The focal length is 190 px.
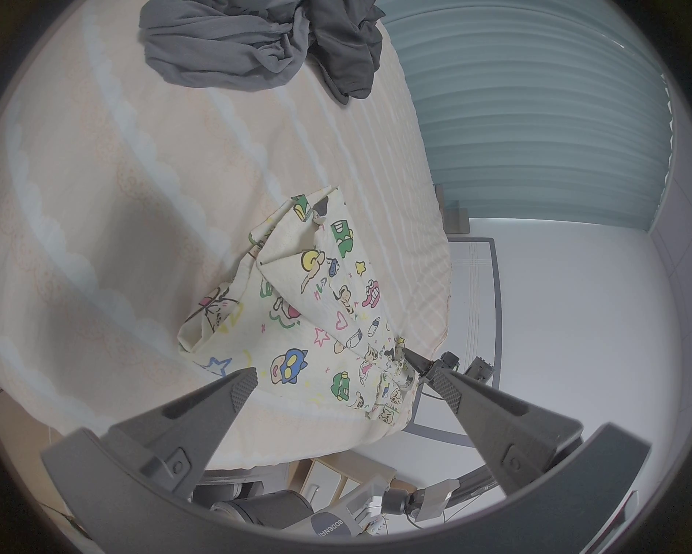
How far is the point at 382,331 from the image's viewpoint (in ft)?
1.17

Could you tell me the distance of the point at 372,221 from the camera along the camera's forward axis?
34.0 centimetres

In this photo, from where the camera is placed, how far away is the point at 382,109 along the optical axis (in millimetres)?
398

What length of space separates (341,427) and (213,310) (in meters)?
0.31

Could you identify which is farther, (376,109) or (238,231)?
(376,109)

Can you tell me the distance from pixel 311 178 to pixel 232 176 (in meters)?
0.10

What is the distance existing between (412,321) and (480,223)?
1.47 metres

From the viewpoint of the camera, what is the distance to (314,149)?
0.20m

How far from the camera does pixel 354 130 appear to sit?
279 millimetres

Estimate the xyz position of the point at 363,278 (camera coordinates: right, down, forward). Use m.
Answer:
(0.027, 0.002, 0.286)

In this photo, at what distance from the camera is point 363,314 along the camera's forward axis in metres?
0.30

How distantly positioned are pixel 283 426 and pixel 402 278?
447mm

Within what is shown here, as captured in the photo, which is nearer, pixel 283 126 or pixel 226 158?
pixel 226 158

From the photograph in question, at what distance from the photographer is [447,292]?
94.0 cm

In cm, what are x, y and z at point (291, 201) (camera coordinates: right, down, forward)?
(-5.5, -7.6, 18.0)

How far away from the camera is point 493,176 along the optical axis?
1.21m

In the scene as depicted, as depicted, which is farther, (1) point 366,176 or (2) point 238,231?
(1) point 366,176

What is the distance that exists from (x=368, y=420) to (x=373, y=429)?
9.7cm

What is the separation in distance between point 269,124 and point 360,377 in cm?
37.9

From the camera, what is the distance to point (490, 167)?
45.47 inches

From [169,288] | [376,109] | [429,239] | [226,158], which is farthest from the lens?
[429,239]

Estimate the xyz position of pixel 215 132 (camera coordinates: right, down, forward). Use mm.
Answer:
(-102, -113, 107)

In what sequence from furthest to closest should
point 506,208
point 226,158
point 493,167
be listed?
point 506,208
point 493,167
point 226,158
